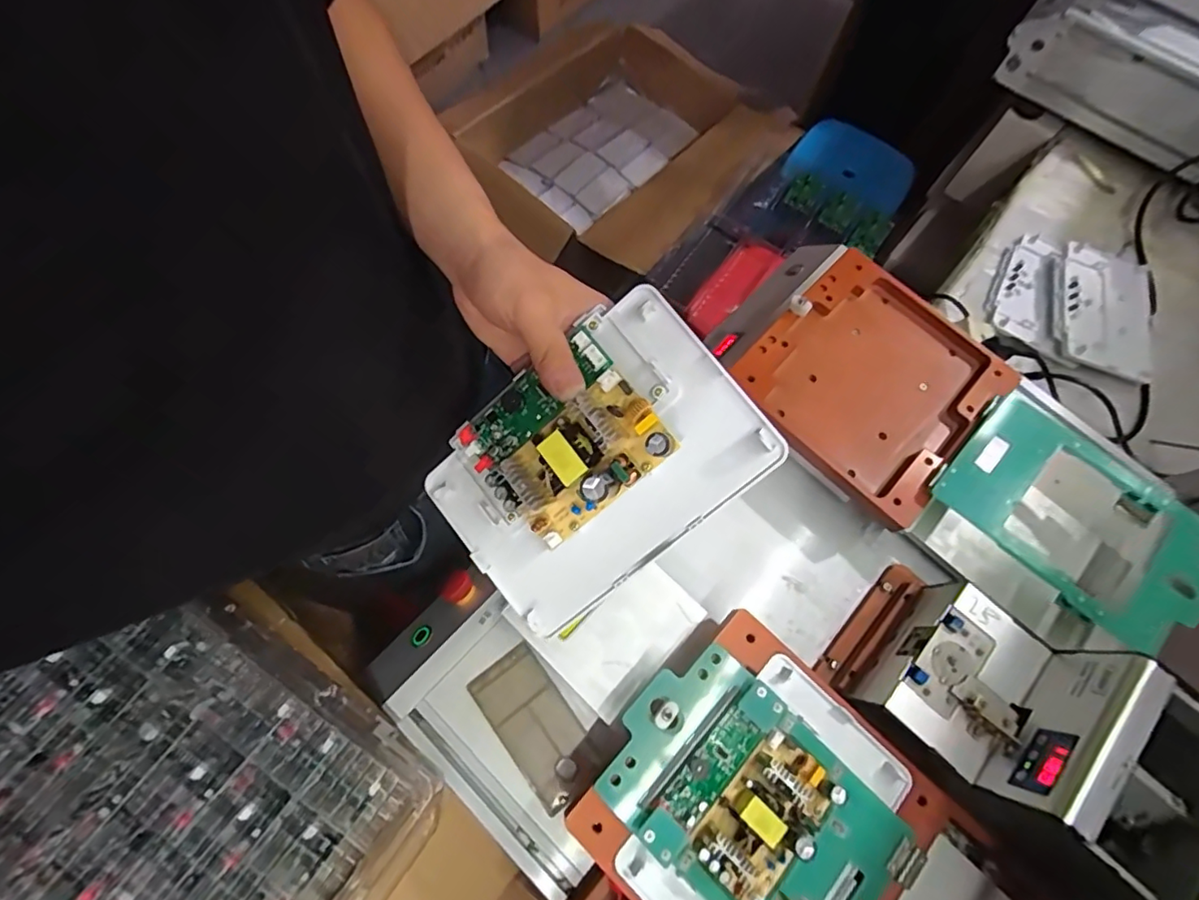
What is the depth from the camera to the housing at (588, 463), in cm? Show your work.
Opposite edges: (478, 569), (719, 362)
Real size across the view ≈ 18.0 cm
Apparent size = √((719 - 478)² + (569 - 362)²) = 318 px
Focal length ≈ 570 px
Depth = focal length · real size / apparent size = 570 · 18.0 / 318 = 32.3 cm
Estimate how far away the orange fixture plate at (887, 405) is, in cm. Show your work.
Opposite edges: (725, 348), (926, 503)
Real size across the view ≈ 23.6 cm
Apparent size = √((926 - 725)² + (503 - 348)²) = 254 px
Depth = focal length · real size / apparent size = 570 · 23.6 / 254 = 53.0 cm
